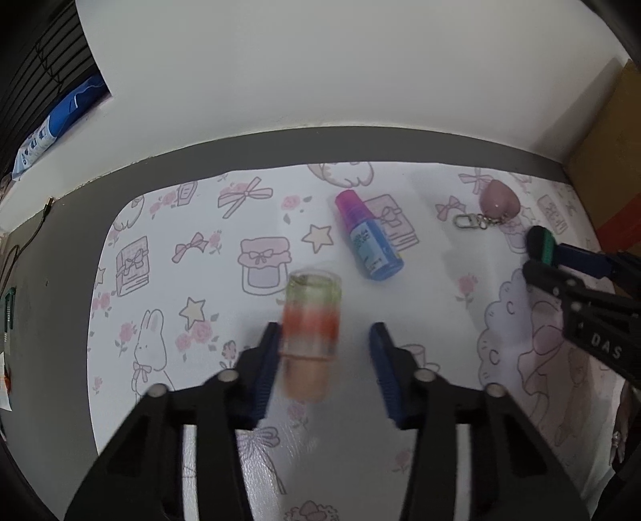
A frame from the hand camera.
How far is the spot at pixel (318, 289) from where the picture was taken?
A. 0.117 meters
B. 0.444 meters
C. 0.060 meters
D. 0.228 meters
A. 0.117 meters
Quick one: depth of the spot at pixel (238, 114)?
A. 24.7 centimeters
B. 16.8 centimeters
B. 16.8 centimeters
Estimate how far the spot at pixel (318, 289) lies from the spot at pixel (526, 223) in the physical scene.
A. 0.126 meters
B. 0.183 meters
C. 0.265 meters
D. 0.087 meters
B. 0.183 meters
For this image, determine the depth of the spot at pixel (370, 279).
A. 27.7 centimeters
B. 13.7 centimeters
B. 13.7 centimeters
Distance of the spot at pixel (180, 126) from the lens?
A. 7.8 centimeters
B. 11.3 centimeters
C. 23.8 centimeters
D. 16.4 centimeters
D. 16.4 centimeters
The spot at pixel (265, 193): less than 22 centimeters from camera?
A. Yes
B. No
A. Yes
